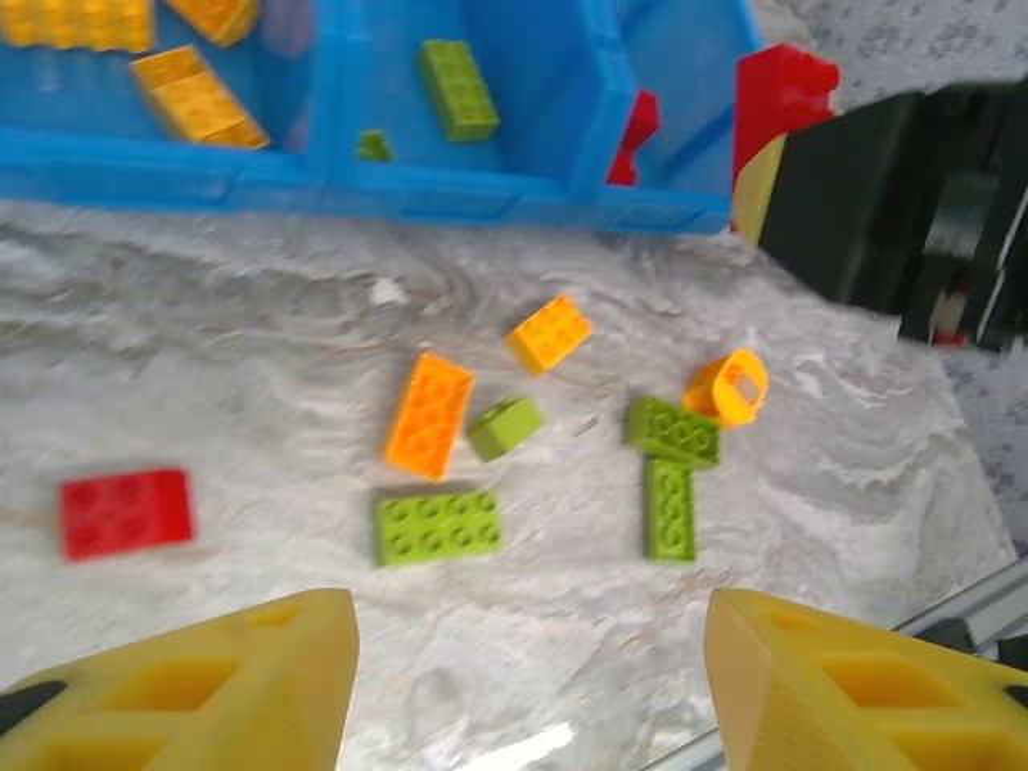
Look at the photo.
Viewing this photo the right way up, on which side of the lime brick seen at <669, 481> does the orange brick seen at <434, 405> appear: left or right?
A) left
B) right
A)

In the camera image, which way should you move to go from the small green brick seen at <669, 432> toward the lime green lego seen at <466, 111>, right or left?
A) right
B) left
B)

Starting at the middle of the photo, does the path to the small green brick seen at <669, 432> head towards or away from the right border?
A) towards
B) away from
A)

In standard pixel coordinates, does the lime brick seen at <669, 481> have a smaller x-coordinate than the lime green lego seen at <466, 111>?
A) yes
B) no
B)

If your eyes travel up the frame, which of the orange brick seen at <434, 405> or the lime green lego seen at <466, 111> is the final one they meet?
A) the orange brick
B) the lime green lego
B)

